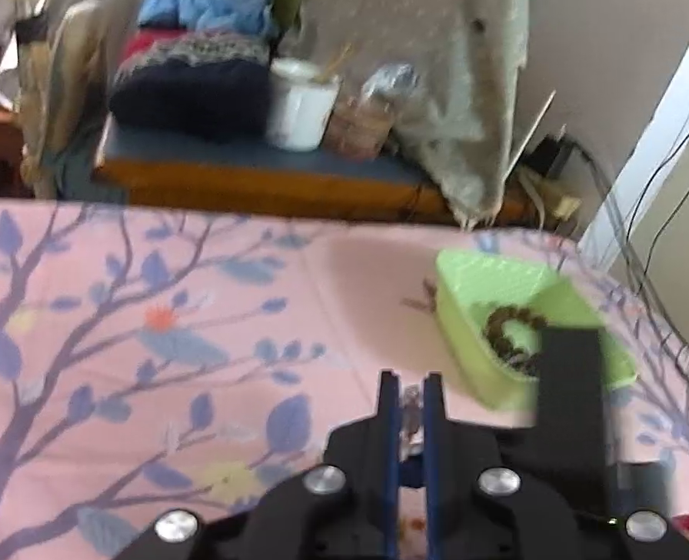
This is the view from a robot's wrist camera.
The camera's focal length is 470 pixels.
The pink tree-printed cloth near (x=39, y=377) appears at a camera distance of 25.4 cm.
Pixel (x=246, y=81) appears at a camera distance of 47.8 cm.
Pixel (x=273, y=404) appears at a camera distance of 30.4 cm.
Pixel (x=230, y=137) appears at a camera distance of 50.9 cm.
